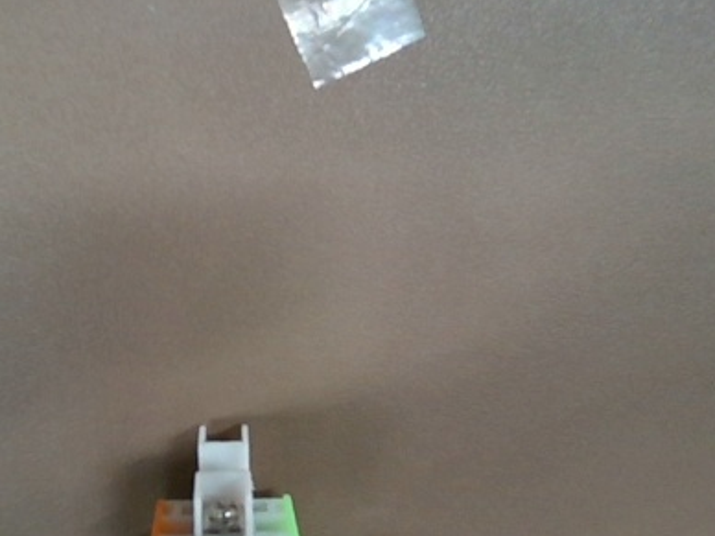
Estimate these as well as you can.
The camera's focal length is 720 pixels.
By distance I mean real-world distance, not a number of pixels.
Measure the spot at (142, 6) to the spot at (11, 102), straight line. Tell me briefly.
Looks like 3.1 centimeters.
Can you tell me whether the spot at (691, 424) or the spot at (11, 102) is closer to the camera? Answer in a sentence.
The spot at (11, 102) is closest.
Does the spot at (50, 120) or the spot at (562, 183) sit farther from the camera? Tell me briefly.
The spot at (562, 183), I'd say.
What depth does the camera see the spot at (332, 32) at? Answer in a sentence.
It's roughly 14.1 centimeters from the lens.
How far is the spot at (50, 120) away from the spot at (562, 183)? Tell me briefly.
About 10.3 centimeters, straight-line.
